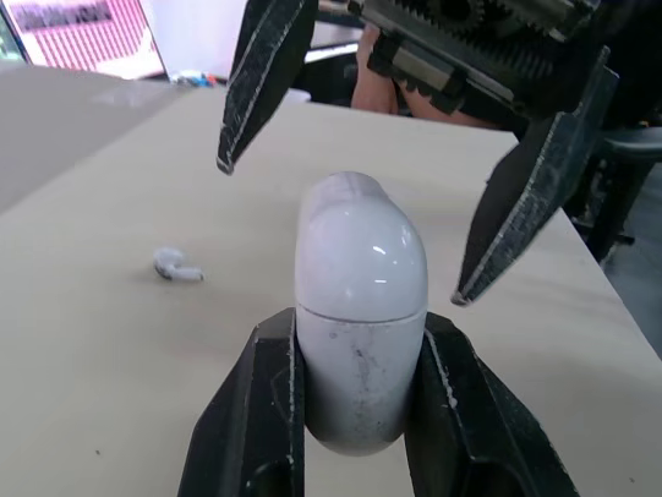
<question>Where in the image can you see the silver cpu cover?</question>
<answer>Not in this picture.</answer>
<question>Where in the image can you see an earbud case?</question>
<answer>x=359, y=306</answer>
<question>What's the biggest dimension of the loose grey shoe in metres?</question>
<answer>Can't see any loose grey shoe.</answer>
